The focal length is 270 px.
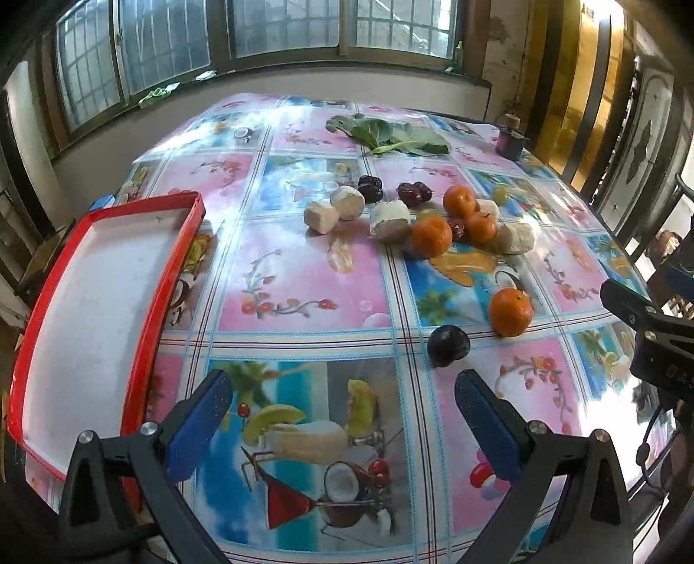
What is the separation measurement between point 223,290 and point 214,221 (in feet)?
0.345

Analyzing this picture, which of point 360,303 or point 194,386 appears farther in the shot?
point 360,303

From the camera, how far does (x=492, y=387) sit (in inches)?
6.05

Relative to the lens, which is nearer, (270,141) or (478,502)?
(478,502)

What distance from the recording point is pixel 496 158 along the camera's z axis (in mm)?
405

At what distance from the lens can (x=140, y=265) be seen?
212 mm

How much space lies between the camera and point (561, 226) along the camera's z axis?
275 millimetres

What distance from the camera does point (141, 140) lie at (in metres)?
0.965

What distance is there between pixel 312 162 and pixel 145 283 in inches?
10.15

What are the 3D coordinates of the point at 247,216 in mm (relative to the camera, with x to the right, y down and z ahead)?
(-101, -81, 261)

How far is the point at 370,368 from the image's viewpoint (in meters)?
0.164

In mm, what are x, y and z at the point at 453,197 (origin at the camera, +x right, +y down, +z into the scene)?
(112, -98, 245)

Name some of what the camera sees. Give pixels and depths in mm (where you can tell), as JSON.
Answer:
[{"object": "dark purple plum", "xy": [448, 346], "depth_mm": 154}, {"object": "round orange tangerine", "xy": [511, 313], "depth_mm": 162}, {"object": "red-rimmed white tray", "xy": [93, 304]}, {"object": "desk", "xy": [304, 269], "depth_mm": 216}]

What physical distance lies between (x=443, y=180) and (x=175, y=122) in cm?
139.5

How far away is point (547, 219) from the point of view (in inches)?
11.09

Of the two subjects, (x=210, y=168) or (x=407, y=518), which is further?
(x=210, y=168)

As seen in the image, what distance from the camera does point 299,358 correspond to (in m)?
0.168

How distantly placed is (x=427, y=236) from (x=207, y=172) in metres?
0.291
